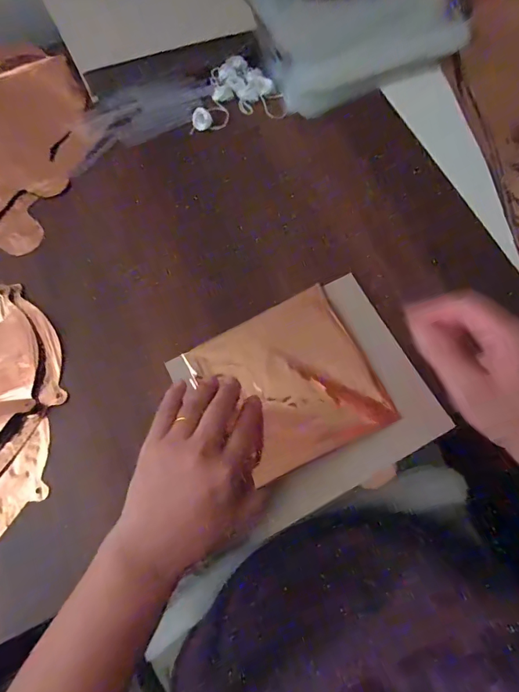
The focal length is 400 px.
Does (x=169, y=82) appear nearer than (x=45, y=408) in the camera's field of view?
No

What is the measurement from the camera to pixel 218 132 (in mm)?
442

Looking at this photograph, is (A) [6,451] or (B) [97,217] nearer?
(A) [6,451]

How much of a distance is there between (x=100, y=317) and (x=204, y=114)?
247mm

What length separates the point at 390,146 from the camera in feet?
1.442

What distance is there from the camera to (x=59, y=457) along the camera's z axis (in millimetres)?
327

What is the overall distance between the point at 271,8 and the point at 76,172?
282 mm

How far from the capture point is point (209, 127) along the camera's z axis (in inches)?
17.19

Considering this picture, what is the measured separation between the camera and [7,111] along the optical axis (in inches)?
16.88

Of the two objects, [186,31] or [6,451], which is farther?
[186,31]

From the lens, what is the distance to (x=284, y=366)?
355 millimetres

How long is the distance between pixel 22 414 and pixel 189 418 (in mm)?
145

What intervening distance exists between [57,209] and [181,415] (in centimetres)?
25.7

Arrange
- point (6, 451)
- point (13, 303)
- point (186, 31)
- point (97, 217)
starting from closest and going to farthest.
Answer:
point (6, 451)
point (13, 303)
point (97, 217)
point (186, 31)

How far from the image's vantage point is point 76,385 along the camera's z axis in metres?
0.345

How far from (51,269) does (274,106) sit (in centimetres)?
29.6

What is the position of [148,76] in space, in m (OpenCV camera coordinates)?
(-0.122, -0.298, 0.445)

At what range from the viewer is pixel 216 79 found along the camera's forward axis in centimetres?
45.0

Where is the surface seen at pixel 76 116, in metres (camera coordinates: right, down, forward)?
(-0.197, -0.246, 0.431)

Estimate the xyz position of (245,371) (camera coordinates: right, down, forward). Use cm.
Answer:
(-1.2, 2.2, 35.3)

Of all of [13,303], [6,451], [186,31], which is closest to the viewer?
[6,451]

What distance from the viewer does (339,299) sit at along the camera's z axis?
372 millimetres

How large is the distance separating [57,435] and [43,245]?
18.4 centimetres
